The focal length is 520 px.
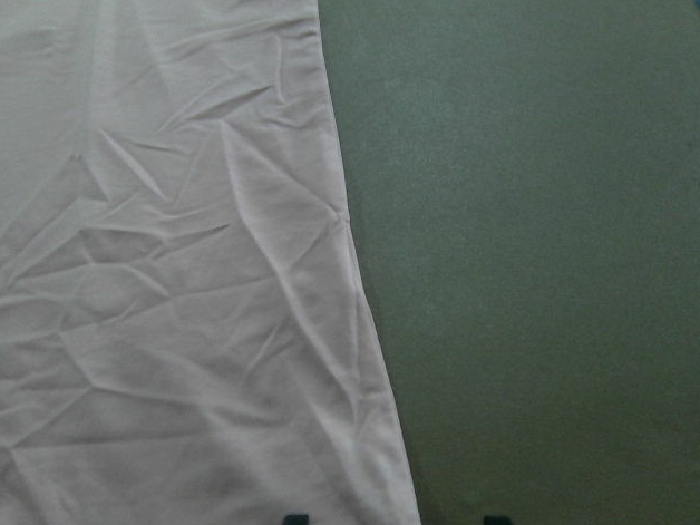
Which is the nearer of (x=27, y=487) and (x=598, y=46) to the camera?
(x=27, y=487)

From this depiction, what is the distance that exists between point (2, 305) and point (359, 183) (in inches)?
5.81

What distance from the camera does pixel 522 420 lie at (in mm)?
168

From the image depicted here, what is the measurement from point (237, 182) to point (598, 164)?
5.83 inches

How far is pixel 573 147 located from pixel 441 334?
0.327 feet

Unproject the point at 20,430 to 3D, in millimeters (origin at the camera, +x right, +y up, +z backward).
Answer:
(-114, -58, -178)

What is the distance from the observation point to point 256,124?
23.0 centimetres

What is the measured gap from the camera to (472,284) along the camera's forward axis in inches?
7.48

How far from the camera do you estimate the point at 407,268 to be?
0.640 ft

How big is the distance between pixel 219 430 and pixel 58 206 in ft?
0.40

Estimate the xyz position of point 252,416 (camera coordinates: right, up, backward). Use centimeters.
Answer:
(-3.3, -5.2, -17.4)

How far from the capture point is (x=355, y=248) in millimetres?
200

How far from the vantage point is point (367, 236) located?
0.666ft

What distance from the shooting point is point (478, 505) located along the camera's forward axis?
0.518 ft

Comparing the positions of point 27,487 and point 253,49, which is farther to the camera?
point 253,49

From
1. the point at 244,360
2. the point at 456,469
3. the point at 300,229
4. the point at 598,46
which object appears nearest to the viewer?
the point at 456,469

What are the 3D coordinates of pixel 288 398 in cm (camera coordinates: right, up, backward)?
(-2.1, -4.6, -17.6)

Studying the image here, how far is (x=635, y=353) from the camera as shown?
175 mm

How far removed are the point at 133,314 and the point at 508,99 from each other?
180 mm

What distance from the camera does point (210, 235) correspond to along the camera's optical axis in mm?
206

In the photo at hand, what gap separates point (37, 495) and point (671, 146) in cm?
26.8

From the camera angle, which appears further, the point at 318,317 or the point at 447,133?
the point at 447,133

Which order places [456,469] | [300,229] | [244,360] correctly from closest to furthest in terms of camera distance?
1. [456,469]
2. [244,360]
3. [300,229]
